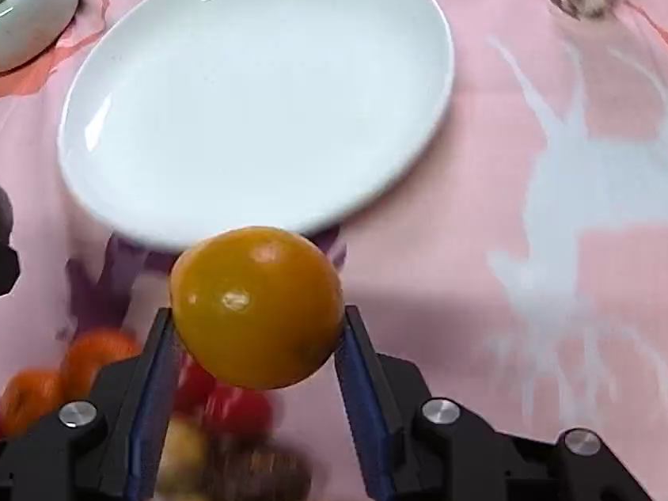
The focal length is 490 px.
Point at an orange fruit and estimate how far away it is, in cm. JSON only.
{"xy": [259, 319], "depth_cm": 9.8}
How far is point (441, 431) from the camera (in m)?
0.068
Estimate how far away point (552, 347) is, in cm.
18.6
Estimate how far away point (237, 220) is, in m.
0.261
